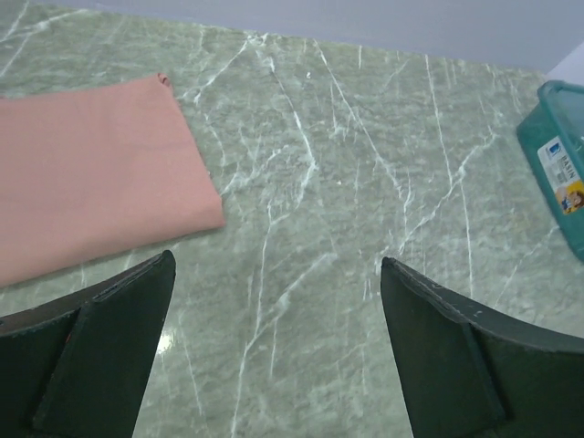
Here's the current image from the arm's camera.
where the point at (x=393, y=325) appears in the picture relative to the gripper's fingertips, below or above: below
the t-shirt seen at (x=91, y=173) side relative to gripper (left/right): left
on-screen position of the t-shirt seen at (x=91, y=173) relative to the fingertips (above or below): above
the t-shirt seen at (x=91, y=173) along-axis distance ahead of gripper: 192 mm
